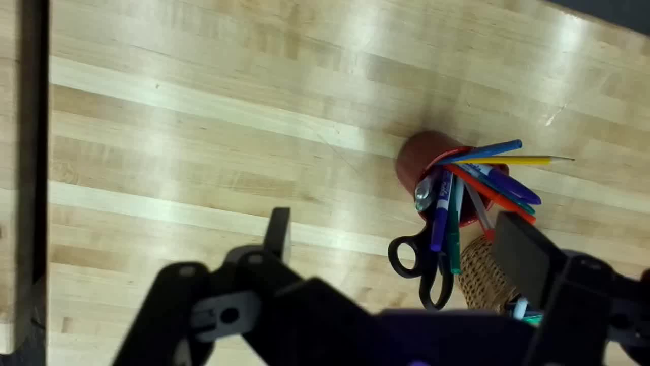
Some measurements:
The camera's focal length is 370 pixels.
Where along the depth axis is the blue pen @ 495,149, counting from the camera, in centimeters? ~33.0cm
Where along the depth axis is the red mug @ 423,157, counting from the camera, in centimeters? ~37.7cm
Where along the depth axis is point 154,150, counting from the camera, in centimeters? ~39.6cm
Where along the depth axis is point 475,306, counting from the camera, in centimeters? ~44.6cm
Where along the depth axis is point 315,154, counting from the camera, in centimeters? ~42.3cm
Where along the depth axis is point 270,55, counting from the camera, in centimeters? ~37.6cm
Does point 60,206 appear closer to the camera than point 502,242 in this picture? Answer yes or no. no
Please report the distance between the lens and point 604,99. (in centimeters) ~44.7cm
